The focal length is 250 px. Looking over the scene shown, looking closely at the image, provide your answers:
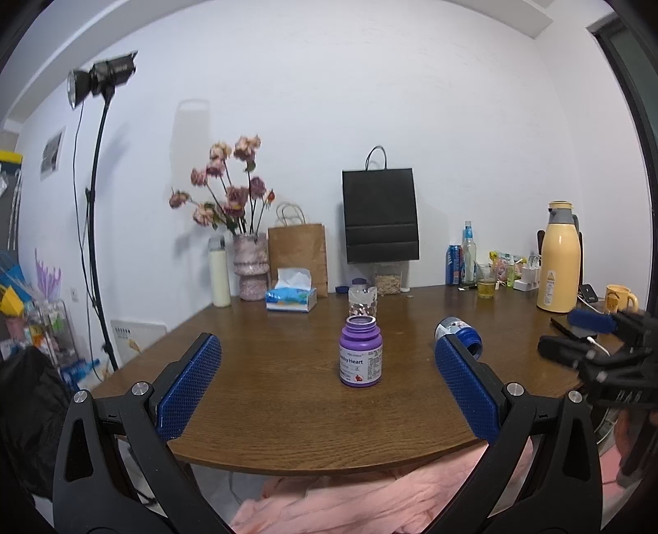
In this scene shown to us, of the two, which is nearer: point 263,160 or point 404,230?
point 404,230

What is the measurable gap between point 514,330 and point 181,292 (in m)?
1.196

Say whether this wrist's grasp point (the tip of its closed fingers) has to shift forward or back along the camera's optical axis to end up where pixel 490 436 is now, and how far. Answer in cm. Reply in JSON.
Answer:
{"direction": "back", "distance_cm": 7.7}

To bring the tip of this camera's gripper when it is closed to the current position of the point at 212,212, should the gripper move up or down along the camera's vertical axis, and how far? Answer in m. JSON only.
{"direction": "up", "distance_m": 0.196}

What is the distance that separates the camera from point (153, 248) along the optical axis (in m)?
0.957

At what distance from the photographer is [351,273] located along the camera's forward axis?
98.3 centimetres

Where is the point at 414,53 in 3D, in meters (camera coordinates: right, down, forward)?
(0.430, -1.028, 0.882)

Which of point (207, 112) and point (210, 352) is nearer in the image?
point (210, 352)

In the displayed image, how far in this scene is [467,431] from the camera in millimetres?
210

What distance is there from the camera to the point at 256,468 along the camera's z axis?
7.22 inches

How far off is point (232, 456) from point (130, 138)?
56.01 inches

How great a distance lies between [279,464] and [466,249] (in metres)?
1.006

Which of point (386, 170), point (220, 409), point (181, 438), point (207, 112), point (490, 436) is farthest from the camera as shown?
point (207, 112)

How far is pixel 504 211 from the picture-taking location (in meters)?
0.966

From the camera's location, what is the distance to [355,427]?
25.0 centimetres

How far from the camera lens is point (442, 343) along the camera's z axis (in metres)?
0.101

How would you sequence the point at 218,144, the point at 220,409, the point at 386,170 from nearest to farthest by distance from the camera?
the point at 220,409, the point at 218,144, the point at 386,170

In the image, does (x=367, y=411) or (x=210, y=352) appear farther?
(x=367, y=411)

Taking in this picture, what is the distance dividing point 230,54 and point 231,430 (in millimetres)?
1418

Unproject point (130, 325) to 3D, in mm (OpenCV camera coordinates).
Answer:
(-1013, 328, 986)

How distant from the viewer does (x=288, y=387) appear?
34.3cm

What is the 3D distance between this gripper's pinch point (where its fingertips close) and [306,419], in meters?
0.214

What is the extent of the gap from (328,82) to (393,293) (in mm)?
919

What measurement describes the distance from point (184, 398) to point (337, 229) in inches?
35.97

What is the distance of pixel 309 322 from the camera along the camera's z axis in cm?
64.0

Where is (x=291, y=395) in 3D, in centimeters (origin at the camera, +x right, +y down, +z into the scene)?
(-5.1, 19.1, 32.2)

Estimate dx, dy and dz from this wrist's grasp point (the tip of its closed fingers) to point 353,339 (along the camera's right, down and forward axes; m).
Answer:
(0.036, 0.072, 0.204)
